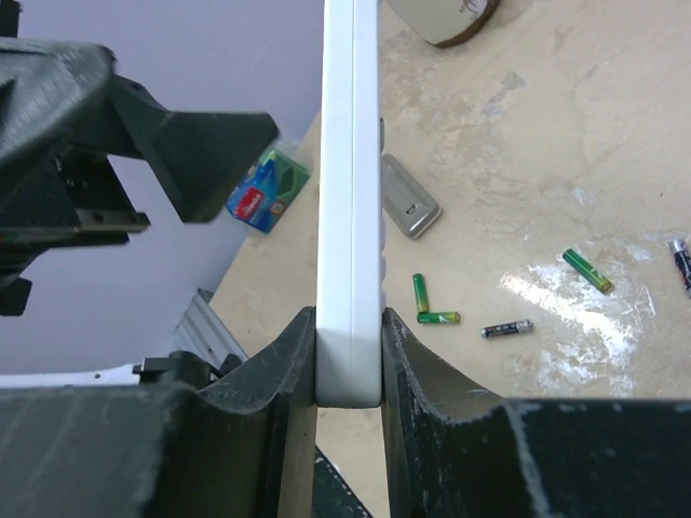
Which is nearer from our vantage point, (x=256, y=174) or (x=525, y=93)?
(x=525, y=93)

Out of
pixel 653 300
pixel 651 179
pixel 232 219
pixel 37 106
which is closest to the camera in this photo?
pixel 37 106

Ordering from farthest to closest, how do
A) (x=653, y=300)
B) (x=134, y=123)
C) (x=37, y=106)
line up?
(x=653, y=300) → (x=134, y=123) → (x=37, y=106)

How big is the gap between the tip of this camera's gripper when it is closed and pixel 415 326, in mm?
294

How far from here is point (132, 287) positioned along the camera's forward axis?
2.280ft

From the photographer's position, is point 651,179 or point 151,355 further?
point 151,355

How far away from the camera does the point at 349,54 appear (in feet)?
0.463

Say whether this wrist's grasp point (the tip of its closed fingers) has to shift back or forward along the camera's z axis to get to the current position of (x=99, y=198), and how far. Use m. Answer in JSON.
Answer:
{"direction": "forward", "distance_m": 0.072}

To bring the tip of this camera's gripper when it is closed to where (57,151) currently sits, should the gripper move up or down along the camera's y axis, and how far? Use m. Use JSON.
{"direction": "up", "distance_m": 0.054}

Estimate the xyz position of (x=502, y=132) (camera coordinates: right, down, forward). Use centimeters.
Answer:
(15.8, -14.2, 44.9)

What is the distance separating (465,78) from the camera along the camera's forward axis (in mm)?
517

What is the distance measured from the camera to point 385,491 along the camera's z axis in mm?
387

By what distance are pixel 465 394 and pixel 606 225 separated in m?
0.333

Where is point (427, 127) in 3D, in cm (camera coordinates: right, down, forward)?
(9.1, -17.2, 52.9)

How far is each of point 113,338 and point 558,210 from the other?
694mm

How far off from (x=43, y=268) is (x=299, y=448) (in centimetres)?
68.5

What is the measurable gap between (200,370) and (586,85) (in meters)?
0.496

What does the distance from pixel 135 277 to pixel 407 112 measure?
1.645 ft

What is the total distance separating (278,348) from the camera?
0.103m

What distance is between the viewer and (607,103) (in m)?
0.381

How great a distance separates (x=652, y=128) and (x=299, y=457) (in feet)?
1.294

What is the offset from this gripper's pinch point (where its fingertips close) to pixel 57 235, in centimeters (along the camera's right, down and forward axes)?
(-12.2, -3.0, 2.6)

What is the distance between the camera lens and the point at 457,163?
1.559ft

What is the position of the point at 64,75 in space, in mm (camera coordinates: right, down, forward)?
(-83, -55, 120)

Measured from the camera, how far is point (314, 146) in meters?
0.694

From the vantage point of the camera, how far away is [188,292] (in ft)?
2.471

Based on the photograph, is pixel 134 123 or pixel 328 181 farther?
pixel 134 123
